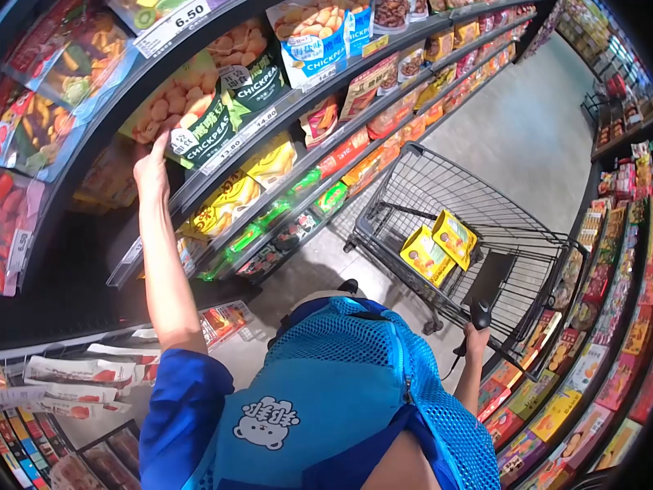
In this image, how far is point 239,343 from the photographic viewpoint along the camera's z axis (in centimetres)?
133.8

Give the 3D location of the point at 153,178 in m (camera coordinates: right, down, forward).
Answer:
(-0.255, -0.100, 0.297)

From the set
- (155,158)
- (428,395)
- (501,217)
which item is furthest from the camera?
(501,217)

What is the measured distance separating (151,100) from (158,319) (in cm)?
33.0

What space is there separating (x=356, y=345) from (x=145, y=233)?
0.353 meters

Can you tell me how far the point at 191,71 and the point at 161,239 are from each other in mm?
257

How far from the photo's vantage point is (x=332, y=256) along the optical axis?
143.3 centimetres

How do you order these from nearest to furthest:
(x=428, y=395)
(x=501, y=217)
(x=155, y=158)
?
(x=428, y=395) < (x=155, y=158) < (x=501, y=217)

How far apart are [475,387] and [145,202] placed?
28.88 inches

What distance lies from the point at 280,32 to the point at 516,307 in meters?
1.003

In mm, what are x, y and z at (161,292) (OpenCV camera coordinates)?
(-247, 74, 314)

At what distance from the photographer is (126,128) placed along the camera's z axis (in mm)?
243

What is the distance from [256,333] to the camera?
56.09 inches

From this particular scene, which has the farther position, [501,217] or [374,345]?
[501,217]

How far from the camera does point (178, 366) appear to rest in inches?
9.09

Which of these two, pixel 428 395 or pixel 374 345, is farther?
pixel 374 345

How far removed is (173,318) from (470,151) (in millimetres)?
1837

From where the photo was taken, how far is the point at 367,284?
1.419m

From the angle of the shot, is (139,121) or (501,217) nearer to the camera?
(139,121)

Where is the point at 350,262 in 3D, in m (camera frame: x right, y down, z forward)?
(0.136, 0.099, 1.424)

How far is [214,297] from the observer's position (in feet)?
3.729

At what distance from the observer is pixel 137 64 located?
164 millimetres

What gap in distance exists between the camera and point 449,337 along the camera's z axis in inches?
52.64
